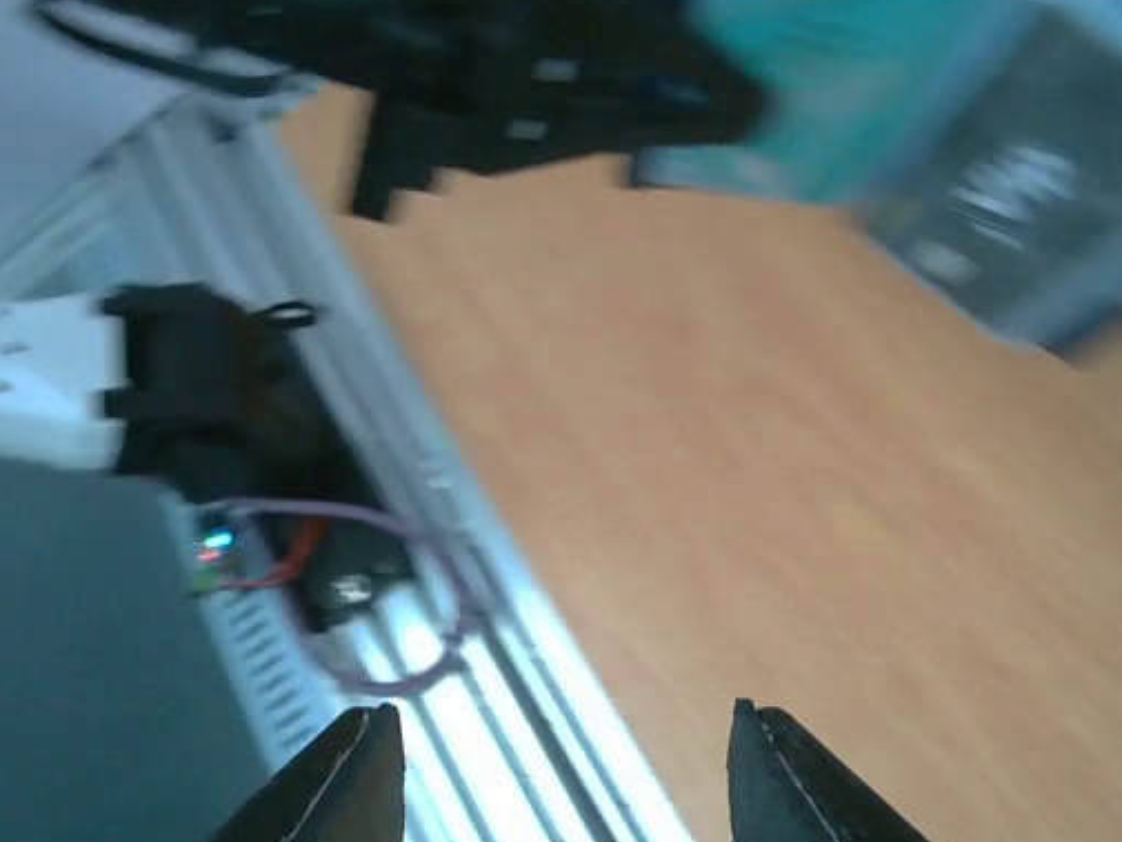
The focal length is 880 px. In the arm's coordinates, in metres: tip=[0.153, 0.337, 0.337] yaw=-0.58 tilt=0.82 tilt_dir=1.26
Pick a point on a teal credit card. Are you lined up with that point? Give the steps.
Teal credit card: at (849, 14)
Spot straight below the gripper: (771, 748)
Offset right in the image ≈ 0.047 m
Offset up in the image ≈ 0.160 m
Image right, in the arm's axes = (cos(yaw), sin(yaw)) = (cos(-0.58), sin(-0.58)) = (0.836, -0.548)
Image up, in the arm's axes = (-sin(yaw), cos(yaw)) = (0.548, 0.836)
Move = offset right * image right + offset up * image up = 0.047 * (0.836, -0.548) + 0.160 * (0.548, 0.836) = (0.127, 0.108) m
Goal = tip + move = (0.153, 0.337) + (0.127, 0.108) = (0.280, 0.445) m
Length of the move = sqrt(0.127^2 + 0.108^2) = 0.167 m
Lined up (within 0.02 m)? 0.167 >= 0.02, so no
